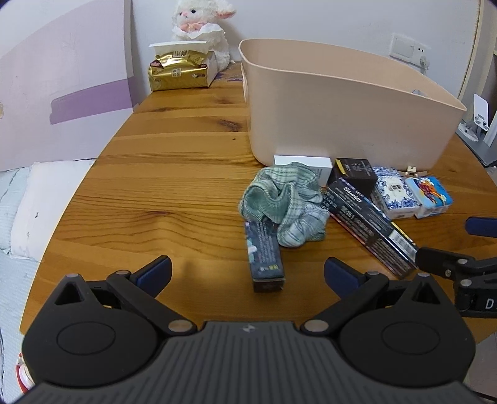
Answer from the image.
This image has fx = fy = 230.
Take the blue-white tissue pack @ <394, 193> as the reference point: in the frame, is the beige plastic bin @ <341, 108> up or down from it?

Up.

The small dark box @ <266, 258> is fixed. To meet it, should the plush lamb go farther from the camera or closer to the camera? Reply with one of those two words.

Closer.

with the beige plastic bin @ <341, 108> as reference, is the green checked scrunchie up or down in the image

Down.

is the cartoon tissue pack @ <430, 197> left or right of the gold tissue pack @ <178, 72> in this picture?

Right.

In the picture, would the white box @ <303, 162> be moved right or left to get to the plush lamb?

Left.

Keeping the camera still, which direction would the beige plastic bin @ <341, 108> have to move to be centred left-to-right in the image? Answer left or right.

Left.

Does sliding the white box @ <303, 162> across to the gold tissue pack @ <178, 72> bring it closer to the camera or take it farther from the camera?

Farther.

